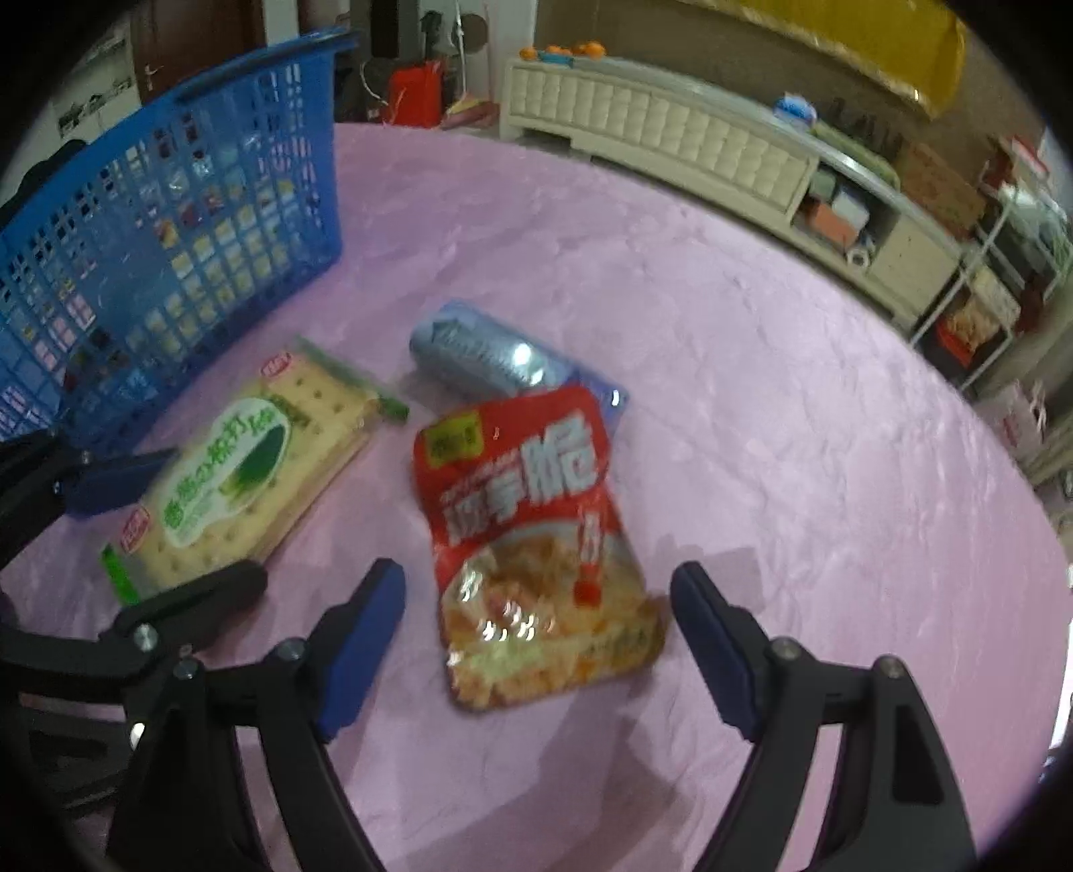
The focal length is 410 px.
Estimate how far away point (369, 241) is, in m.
0.222
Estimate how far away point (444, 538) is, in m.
0.132
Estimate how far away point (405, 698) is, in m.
0.114
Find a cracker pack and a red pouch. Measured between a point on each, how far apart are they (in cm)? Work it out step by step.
Cracker pack: pixel (243, 482), depth ≈ 12.3 cm
Red pouch: pixel (545, 607), depth ≈ 12.2 cm
Gap across the image ≈ 11.6 cm
Depth gap = 12.3 − 12.2 = 0.1 cm
Total distance = √(gap across the image² + depth gap²) = √(11.6² + 0.1²) = 11.6 cm
